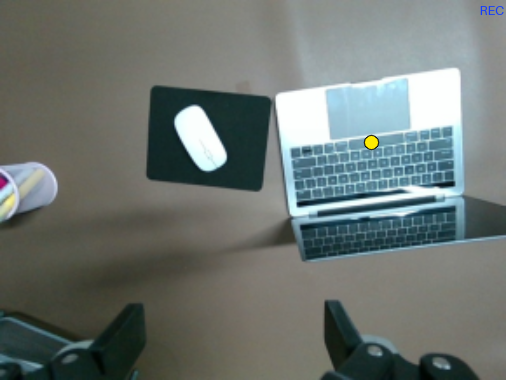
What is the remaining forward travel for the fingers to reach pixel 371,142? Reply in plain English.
In the pointing direction, the distance still to close between the jaws and pixel 371,142 is 35.7 centimeters.
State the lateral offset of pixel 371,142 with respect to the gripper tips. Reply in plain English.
The TCP must translate sideways to align with pixel 371,142, by 20.4 centimeters to the right.
